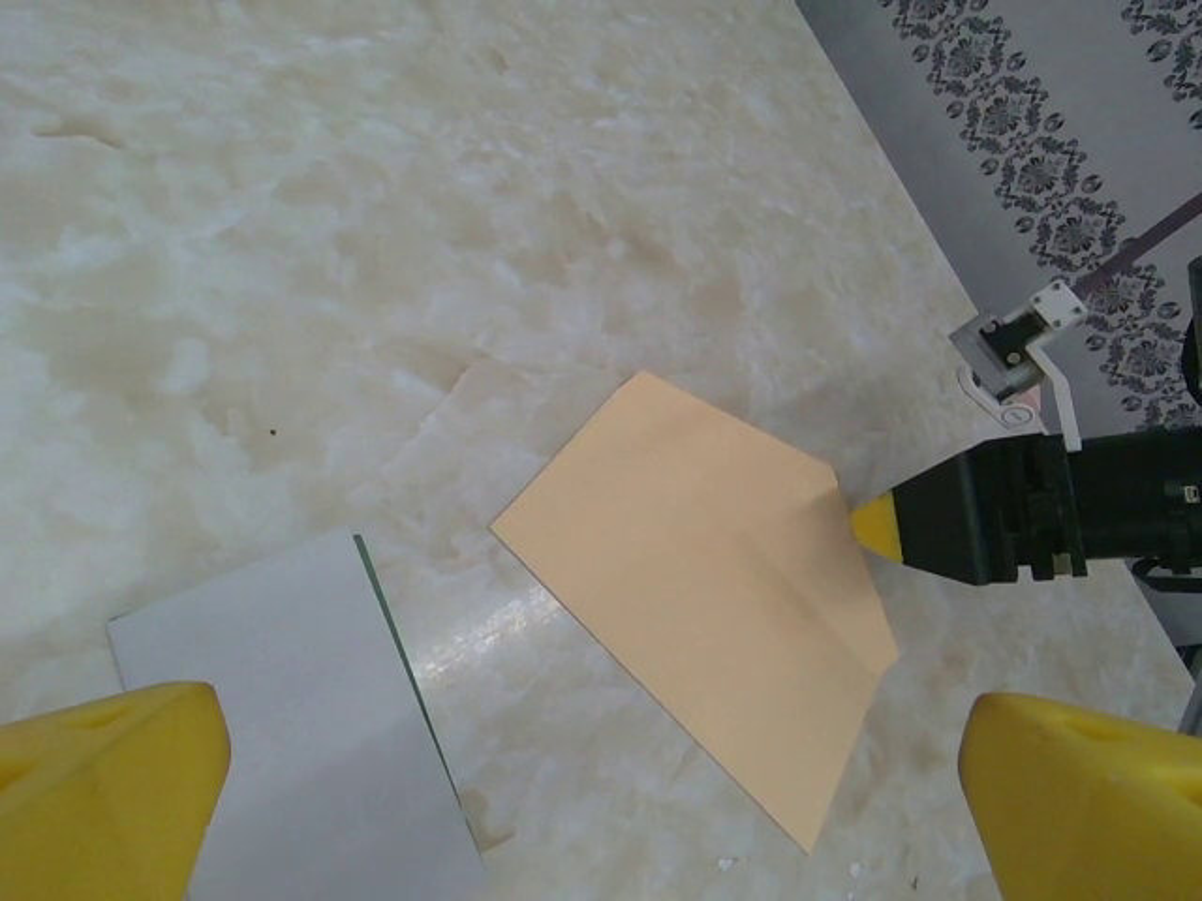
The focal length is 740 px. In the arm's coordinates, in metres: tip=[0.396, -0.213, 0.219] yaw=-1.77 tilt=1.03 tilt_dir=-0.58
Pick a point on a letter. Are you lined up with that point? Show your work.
Letter: at (284, 734)
Going straight down, the gripper lands at: (280, 781)
Error right in the image ≈ -0.002 m
Error up in the image ≈ 0.015 m
Image right, in the arm's axes = (cos(yaw), sin(yaw)) = (cos(-1.77), sin(-1.77)) = (-0.198, -0.980)
Image up, in the arm's axes = (-sin(yaw), cos(yaw)) = (0.980, -0.198)
Move = error right × image right + error up × image up = -0.002 × (-0.198, -0.980) + 0.015 × (0.980, -0.198) = (0.015, -0.001) m
New position = tip + move = (0.396, -0.213) + (0.015, -0.001) = (0.411, -0.214) m
Distance to move = √(0.015² + (-0.001)²) = 0.015 m
Lined up (within 0.02 m)? 0.015 < 0.02, so yes
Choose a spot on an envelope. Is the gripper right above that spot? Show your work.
Envelope: at (695, 565)
Going straight down, the gripper lands at: (280, 781)
Error right in the image ≈ 0.181 m
Error up in the image ≈ 0.106 m
Image right, in the arm's axes = (cos(yaw), sin(yaw)) = (cos(-1.77), sin(-1.77)) = (-0.198, -0.980)
Image up, in the arm's axes = (-sin(yaw), cos(yaw)) = (0.980, -0.198)
Move = error right × image right + error up × image up = 0.181 × (-0.198, -0.980) + 0.106 × (0.980, -0.198) = (0.068, -0.198) m
New position = tip + move = (0.396, -0.213) + (0.068, -0.198) = (0.464, -0.411) m
Distance to move = √(0.068² + (-0.198)²) = 0.209 m
Lined up (within 0.02 m)? 0.209 ≥ 0.02, so no
